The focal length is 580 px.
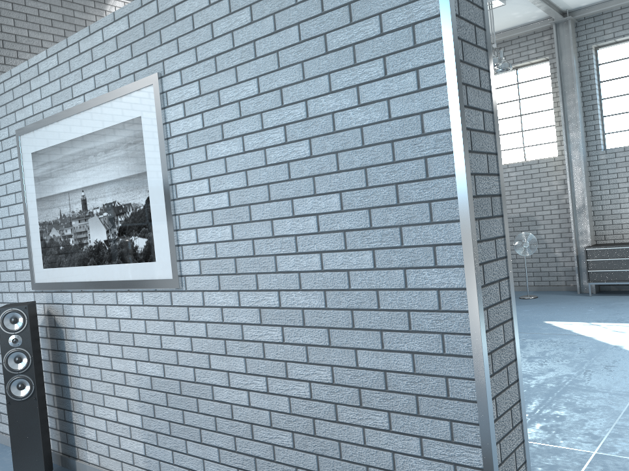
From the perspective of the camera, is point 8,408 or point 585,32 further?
point 585,32

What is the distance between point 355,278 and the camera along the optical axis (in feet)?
6.83

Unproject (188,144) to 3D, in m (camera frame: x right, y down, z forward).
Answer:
(-0.57, -0.41, 2.61)

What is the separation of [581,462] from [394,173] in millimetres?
2002

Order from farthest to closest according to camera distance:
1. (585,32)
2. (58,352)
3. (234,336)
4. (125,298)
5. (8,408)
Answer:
(585,32) → (58,352) → (8,408) → (125,298) → (234,336)

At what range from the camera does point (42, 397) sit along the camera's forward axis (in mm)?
3408

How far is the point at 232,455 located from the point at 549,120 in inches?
309

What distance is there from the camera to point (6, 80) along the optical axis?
12.1 feet

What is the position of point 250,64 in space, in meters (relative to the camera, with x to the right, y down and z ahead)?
(-0.26, -0.69, 2.33)

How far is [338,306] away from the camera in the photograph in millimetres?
2138

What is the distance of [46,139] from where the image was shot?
3.39m

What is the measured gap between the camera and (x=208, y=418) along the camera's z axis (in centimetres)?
266

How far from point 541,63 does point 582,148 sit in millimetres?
1613

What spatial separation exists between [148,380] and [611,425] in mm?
2643

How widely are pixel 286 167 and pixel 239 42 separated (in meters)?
0.57

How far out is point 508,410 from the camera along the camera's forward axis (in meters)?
1.93

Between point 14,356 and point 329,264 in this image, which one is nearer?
point 329,264

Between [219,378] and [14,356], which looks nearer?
[219,378]

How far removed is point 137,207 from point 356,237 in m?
1.32

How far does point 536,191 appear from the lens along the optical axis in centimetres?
881

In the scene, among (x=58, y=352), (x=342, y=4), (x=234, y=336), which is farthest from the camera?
(x=58, y=352)

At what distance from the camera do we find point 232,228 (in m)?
2.47

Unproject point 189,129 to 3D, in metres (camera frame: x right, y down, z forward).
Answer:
(-0.56, -0.48, 2.60)
